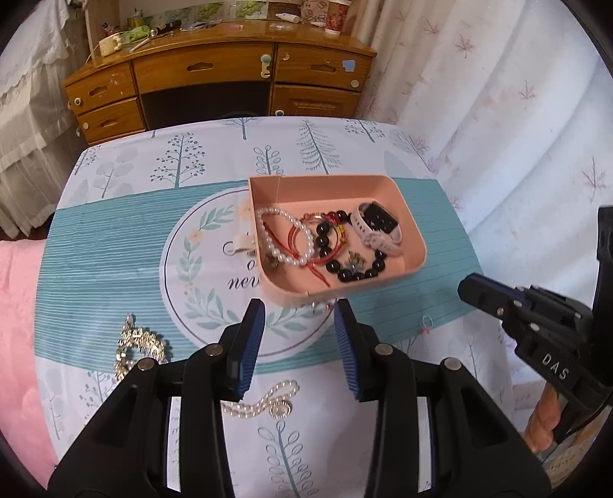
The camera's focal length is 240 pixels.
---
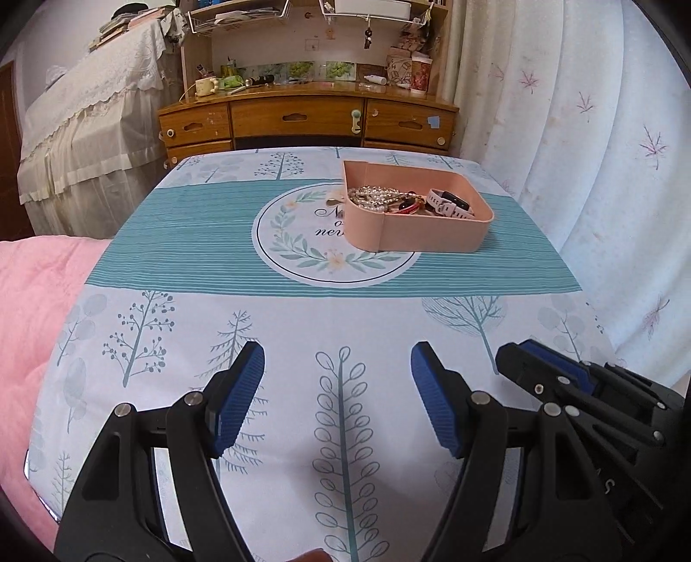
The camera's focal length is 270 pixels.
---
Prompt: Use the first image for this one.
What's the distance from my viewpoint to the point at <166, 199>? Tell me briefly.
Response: 26.4 cm or so.

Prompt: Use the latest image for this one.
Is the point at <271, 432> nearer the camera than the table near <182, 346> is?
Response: yes

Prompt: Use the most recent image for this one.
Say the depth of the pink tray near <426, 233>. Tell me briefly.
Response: Looks like 26.3 cm.

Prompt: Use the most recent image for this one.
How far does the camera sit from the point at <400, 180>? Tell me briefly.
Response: Around 35.2 cm.

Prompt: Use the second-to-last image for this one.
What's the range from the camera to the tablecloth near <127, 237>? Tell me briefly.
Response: Looks like 23.1 cm.

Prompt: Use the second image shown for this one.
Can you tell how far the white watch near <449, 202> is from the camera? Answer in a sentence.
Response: That's 29.2 cm.

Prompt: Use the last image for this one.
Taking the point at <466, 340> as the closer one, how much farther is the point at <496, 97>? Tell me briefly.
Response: About 36.7 cm.

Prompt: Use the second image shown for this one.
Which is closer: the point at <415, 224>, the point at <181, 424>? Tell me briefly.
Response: The point at <181, 424>.

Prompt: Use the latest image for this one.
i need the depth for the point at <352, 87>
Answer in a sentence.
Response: The depth is 85.9 cm.

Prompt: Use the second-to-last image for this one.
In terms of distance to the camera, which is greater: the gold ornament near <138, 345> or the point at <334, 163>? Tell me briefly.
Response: The point at <334, 163>, by depth.

